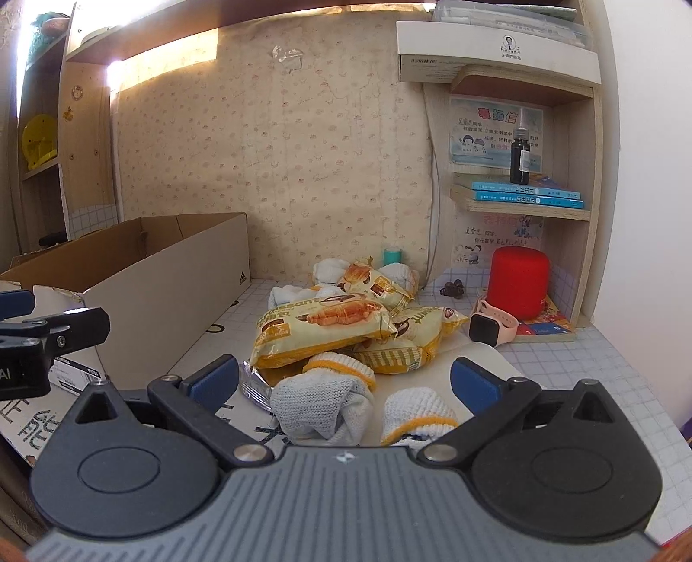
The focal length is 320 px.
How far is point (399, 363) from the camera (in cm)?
25.8
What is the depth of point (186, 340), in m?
0.322
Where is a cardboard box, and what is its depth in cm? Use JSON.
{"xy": [164, 278], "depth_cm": 28.0}
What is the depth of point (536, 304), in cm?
33.6
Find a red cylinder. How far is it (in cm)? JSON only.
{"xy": [517, 285], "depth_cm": 33.3}
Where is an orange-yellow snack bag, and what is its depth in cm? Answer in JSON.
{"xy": [299, 330], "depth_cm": 24.6}
